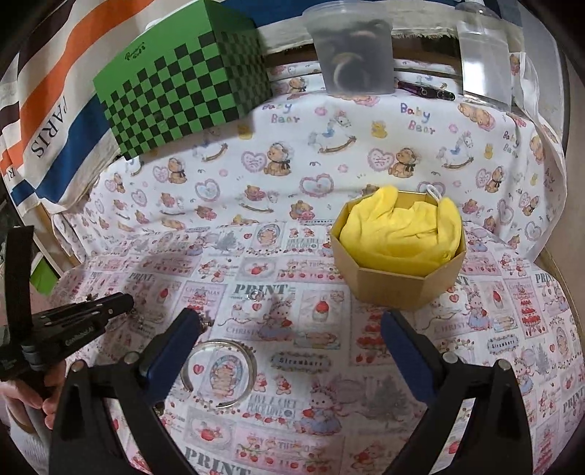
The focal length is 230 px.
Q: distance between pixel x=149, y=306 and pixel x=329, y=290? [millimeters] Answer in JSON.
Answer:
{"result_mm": 197}
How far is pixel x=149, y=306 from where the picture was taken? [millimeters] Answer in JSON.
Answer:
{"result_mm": 211}
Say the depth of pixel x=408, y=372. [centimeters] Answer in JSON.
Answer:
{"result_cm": 7.3}
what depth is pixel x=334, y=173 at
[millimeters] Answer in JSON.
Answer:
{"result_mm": 220}
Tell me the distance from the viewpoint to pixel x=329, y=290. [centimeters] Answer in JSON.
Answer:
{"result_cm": 19.3}
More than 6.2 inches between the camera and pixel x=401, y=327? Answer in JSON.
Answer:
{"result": false}
